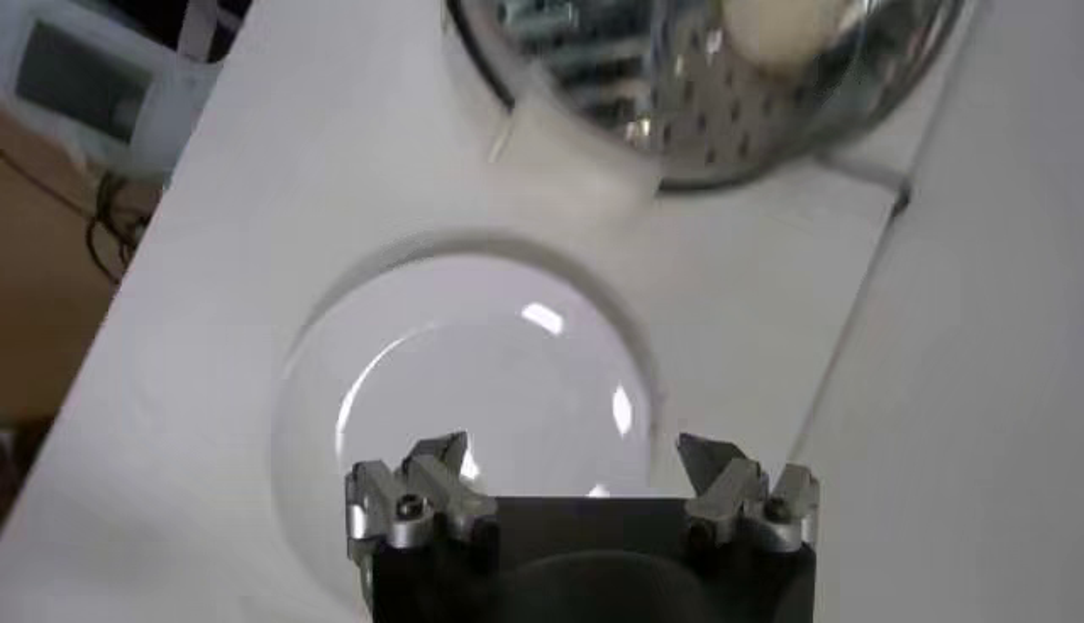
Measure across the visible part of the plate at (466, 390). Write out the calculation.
Physical size ≈ 29.2 cm
Edges: (273, 444), (627, 350)
Size in the image = √((627 − 273)² + (444 − 350)²) = 366 px
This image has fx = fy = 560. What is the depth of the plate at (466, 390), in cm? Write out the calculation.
Depth = focal length × physical size ÷ size in the image = 560 × 29.2 ÷ 366 = 44.7 cm
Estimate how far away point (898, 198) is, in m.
0.540
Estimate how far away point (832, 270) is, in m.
0.531
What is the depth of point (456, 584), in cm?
12.9
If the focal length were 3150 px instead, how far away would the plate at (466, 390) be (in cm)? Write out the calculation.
Depth = focal length × physical size ÷ size in the image = 3150 × 29.2 ÷ 366 = 251.3 cm
